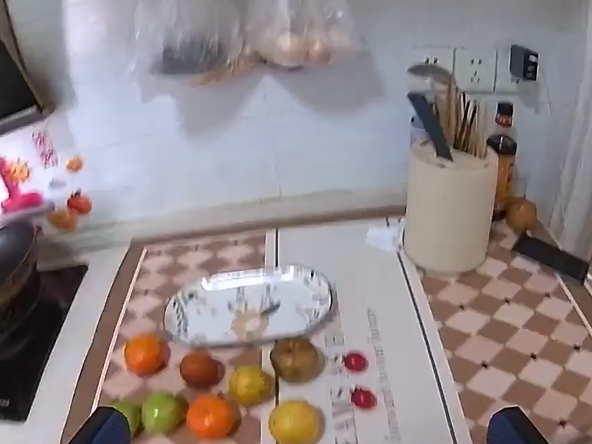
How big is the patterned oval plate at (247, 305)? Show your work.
Real size ≈ 27.7 cm
Edge pixels: (164, 315), (333, 298)
Apparent size = √((333 - 164)² + (315 - 298)²) = 170 px
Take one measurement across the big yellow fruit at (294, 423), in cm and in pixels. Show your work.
Real size ≈ 6.7 cm
Edge pixels: (268, 423), (323, 423)
Apparent size = 323 - 268 = 55 px
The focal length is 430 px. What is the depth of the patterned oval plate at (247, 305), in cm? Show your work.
Distance from the camera = focal length · real size / apparent size = 430 · 27.7 / 170 = 70.1 cm
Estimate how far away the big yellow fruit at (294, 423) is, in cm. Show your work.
Distance from the camera = focal length · real size / apparent size = 430 · 6.7 / 55 = 52.4 cm
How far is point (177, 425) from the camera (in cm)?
54.9
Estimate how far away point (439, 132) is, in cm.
60.5
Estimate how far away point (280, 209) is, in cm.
87.7
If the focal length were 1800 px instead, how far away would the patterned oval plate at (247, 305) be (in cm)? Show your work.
Distance from the camera = focal length · real size / apparent size = 1800 · 27.7 / 170 = 293.3 cm
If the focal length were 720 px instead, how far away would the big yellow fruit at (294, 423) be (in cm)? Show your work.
Distance from the camera = focal length · real size / apparent size = 720 · 6.7 / 55 = 87.7 cm
